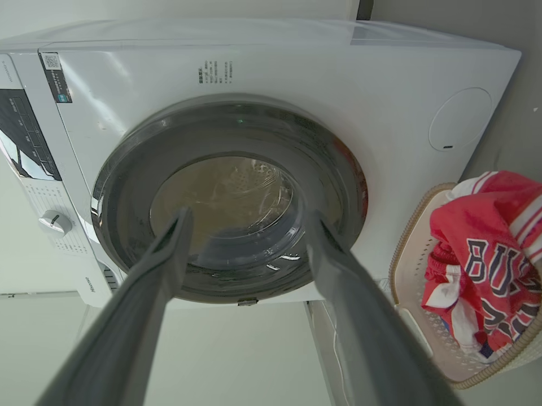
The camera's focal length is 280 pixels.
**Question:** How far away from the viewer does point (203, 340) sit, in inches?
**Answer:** 53.5 inches

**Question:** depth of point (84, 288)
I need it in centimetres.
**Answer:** 62.2 centimetres

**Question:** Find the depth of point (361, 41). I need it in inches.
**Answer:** 15.7 inches

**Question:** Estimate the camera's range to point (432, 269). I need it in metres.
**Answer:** 0.542 metres

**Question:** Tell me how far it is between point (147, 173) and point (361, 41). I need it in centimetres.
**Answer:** 36.4 centimetres

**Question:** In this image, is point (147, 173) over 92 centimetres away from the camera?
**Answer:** no

